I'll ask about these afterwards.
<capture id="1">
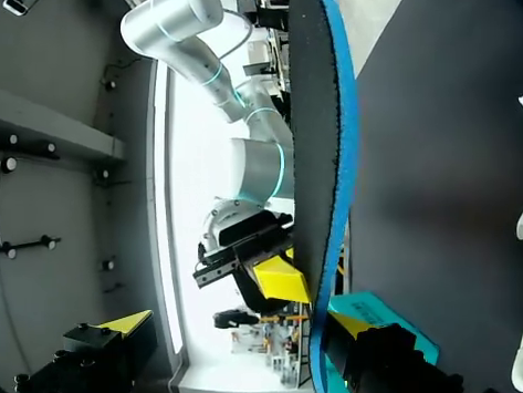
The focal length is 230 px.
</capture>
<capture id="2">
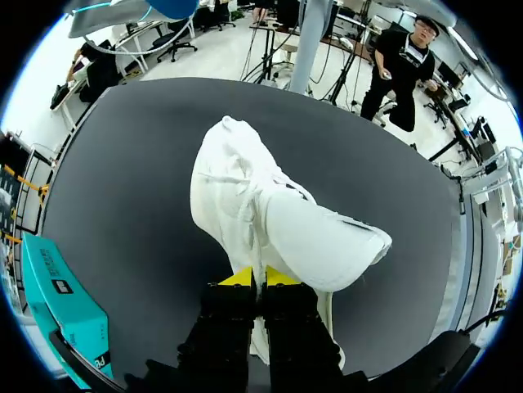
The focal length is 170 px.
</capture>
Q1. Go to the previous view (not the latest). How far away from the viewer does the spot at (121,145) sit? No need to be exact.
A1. 286 cm.

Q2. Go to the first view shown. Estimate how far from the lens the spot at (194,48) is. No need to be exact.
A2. 37 cm.

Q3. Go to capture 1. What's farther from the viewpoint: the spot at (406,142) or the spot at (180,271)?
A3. The spot at (180,271).

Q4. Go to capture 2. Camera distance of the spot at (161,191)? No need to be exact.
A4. 30 cm.

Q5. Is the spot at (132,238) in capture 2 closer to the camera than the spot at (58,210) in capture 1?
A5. Yes.

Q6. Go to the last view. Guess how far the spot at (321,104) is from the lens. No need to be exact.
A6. 39 cm.

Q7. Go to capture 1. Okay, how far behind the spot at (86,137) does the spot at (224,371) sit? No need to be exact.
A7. 89 cm.

